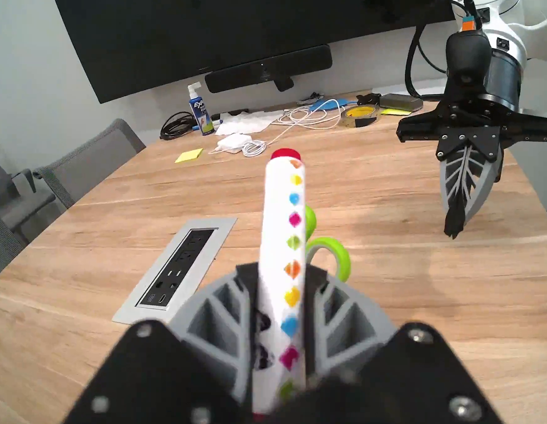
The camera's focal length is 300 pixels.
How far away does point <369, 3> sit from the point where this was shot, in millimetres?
I'd say 799mm.

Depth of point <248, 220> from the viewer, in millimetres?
It's roughly 572mm from the lens.

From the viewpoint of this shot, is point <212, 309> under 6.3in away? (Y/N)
Y

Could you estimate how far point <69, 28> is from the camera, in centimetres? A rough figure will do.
Point <69, 28> sits about 109cm away.

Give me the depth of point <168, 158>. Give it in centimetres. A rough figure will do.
Depth: 101cm.

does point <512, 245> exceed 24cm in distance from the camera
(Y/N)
Y

